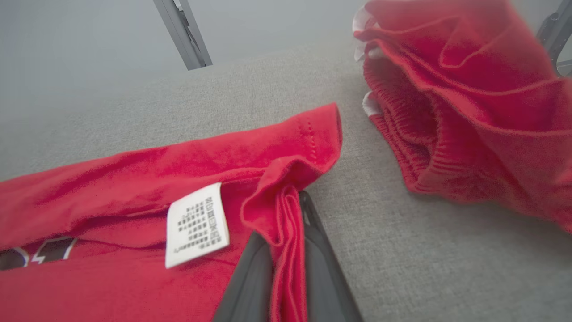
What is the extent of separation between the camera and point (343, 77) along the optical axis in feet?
0.723

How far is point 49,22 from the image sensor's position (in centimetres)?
47.6

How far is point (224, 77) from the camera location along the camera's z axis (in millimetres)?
269

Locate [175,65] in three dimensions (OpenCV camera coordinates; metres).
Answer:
(-0.291, -0.295, 0.583)

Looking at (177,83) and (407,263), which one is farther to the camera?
(177,83)

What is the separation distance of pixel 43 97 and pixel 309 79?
0.808m

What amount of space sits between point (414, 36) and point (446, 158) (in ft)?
0.192

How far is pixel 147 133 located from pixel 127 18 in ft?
1.624

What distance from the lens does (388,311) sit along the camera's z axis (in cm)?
9.2

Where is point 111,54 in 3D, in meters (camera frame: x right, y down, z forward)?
(-0.438, -0.308, 0.543)

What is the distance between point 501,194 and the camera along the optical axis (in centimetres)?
9.0

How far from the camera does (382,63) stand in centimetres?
13.3

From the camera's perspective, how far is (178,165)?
13.6 cm

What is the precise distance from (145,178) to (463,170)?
0.168m

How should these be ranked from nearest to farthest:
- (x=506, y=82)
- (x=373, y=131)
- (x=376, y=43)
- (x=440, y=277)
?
1. (x=506, y=82)
2. (x=440, y=277)
3. (x=376, y=43)
4. (x=373, y=131)

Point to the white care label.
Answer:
[196, 226]

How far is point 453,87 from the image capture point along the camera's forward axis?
0.085 metres

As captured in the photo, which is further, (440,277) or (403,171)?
(403,171)
